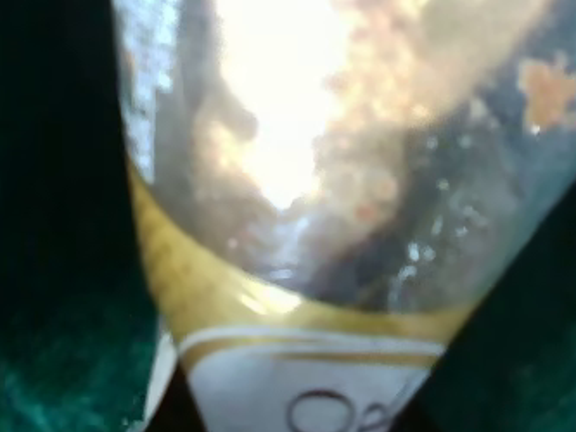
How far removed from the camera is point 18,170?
0.14 metres

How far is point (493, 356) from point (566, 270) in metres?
0.02

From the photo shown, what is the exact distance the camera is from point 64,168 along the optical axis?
143mm

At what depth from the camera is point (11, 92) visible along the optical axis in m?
0.14

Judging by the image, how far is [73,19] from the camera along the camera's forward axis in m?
0.13

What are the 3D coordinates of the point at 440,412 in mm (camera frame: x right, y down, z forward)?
(23, 29, 161)

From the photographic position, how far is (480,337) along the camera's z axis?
0.15 m

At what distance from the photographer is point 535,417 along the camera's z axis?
161 millimetres

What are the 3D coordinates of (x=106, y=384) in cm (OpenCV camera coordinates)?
(-2.8, 2.6, 15.9)

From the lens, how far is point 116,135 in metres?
0.14

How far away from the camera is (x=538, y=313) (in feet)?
0.50

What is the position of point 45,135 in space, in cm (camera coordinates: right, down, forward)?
(-3.3, -1.1, 14.1)

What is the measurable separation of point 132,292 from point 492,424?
0.06 meters

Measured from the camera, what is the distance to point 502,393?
6.27 inches

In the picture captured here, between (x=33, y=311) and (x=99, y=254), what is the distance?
0.046 feet
